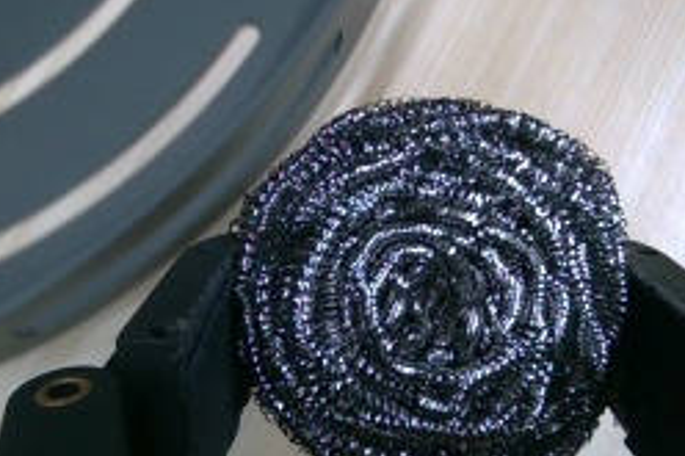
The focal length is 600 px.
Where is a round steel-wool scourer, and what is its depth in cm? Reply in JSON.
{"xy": [432, 230], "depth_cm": 8.1}
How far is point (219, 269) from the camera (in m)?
0.085
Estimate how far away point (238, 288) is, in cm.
8.6
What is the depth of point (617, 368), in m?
0.084
